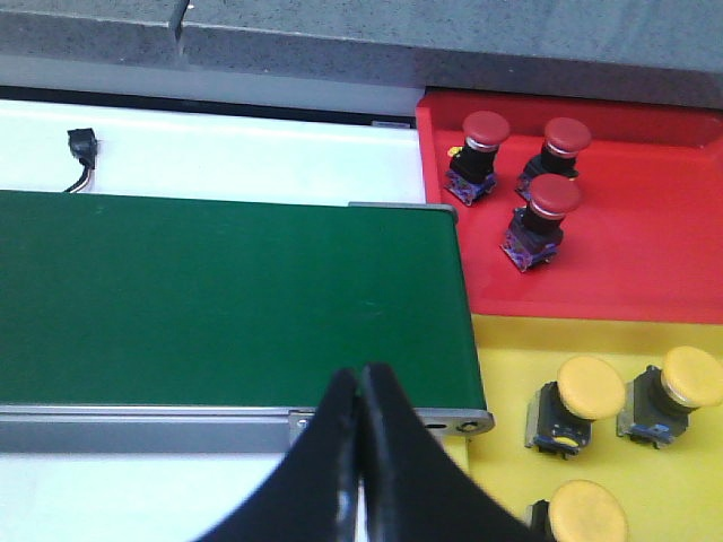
distance the yellow tray located at (669, 490) to the yellow button located at (591, 386) - 0.11 m
width of the yellow button located at (591, 386) in scene - 0.04 m
range to the yellow button located at (591, 386) - 0.31 m
farthest of the yellow tray located at (669, 490) and the red tray located at (641, 248) - the red tray
